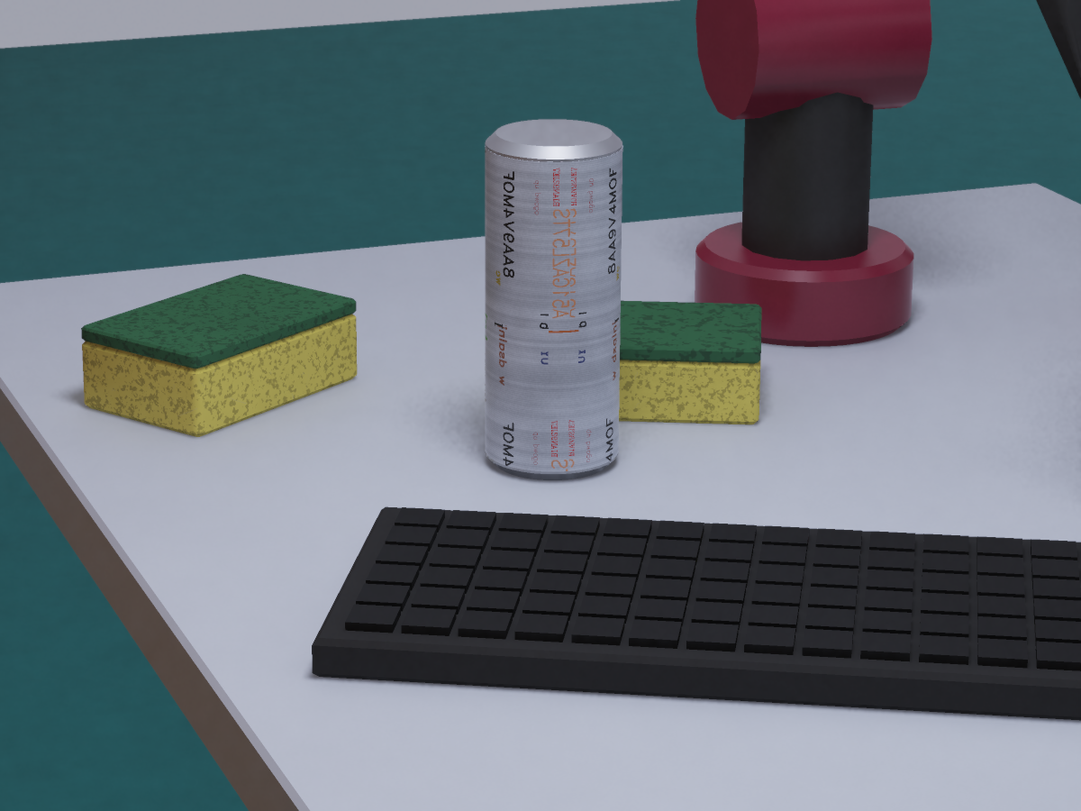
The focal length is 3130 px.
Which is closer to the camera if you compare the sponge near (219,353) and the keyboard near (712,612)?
the keyboard

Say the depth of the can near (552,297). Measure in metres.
1.20 m

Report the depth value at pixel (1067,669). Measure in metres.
1.02 m

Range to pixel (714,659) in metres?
1.02 m

